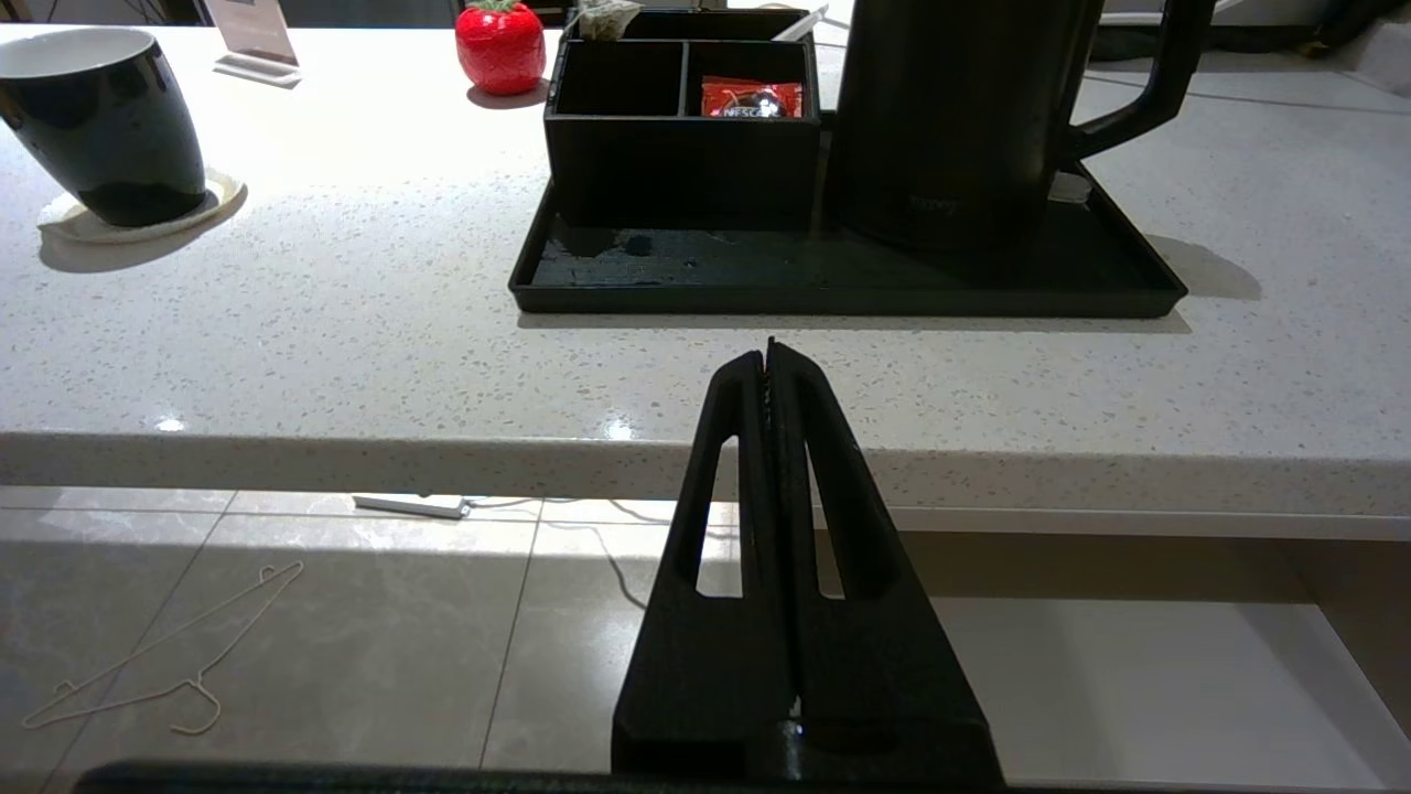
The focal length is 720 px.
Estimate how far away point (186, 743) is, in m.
1.12
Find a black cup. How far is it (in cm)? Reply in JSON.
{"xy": [95, 114], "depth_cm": 39.6}
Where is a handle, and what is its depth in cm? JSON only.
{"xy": [1133, 119], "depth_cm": 39.1}
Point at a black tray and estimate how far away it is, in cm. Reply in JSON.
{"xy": [590, 271], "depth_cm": 39.8}
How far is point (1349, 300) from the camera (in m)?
0.40
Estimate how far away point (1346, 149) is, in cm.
53.7
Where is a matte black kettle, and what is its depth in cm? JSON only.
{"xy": [957, 139], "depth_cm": 37.8}
